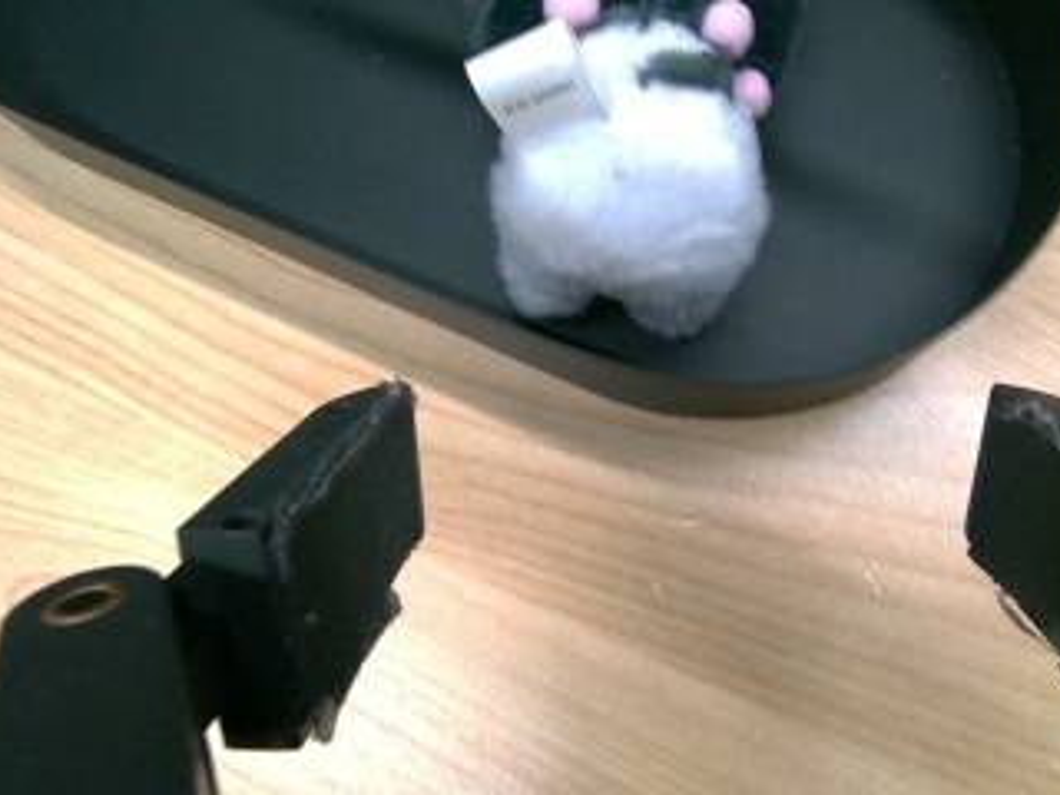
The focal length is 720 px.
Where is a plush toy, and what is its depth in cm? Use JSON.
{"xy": [627, 197], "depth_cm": 12.1}
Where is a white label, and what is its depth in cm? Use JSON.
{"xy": [531, 81], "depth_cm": 11.4}
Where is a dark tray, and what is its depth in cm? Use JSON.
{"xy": [283, 110], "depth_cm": 18.4}
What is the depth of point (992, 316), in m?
0.169
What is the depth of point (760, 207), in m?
0.131
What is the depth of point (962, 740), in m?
0.145
